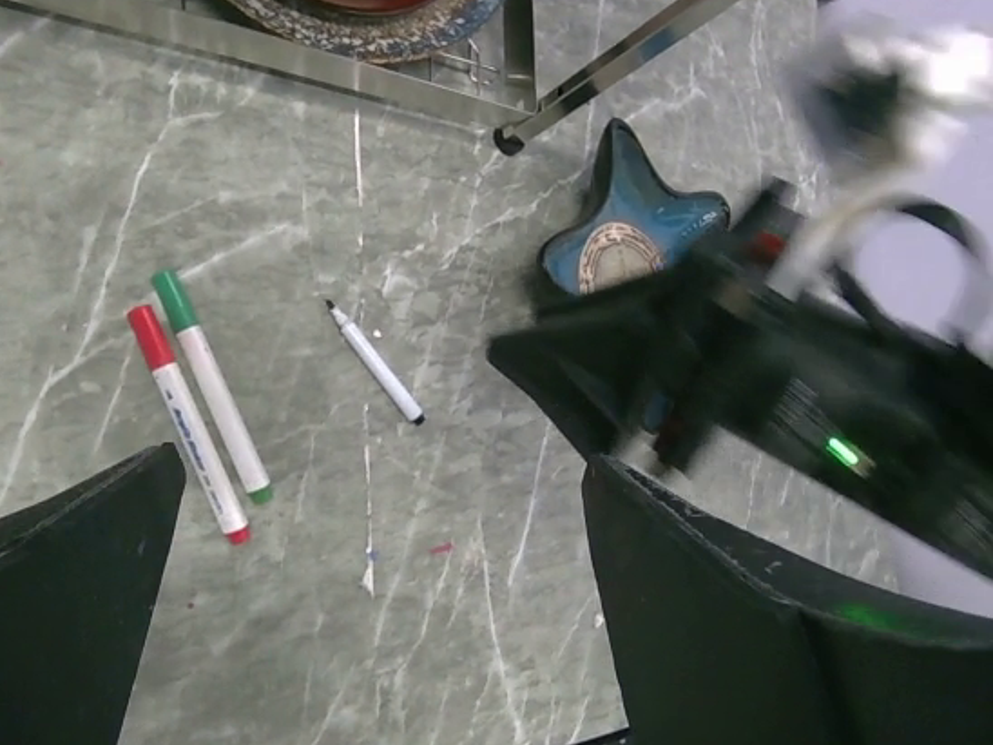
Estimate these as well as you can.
(1) When swapping the white pen near 350,332 and the green-ended pen near 178,305, which object travels toward the left of the frame: the white pen near 350,332 or the green-ended pen near 178,305?
A: the green-ended pen
B: the white pen
Solution: B
(2) Suppose the robot spins its wrist half a turn around the camera's viewing axis. Would the white pen near 350,332 then appear left or right of the green-ended pen near 178,305?
A: right
B: left
Solution: B
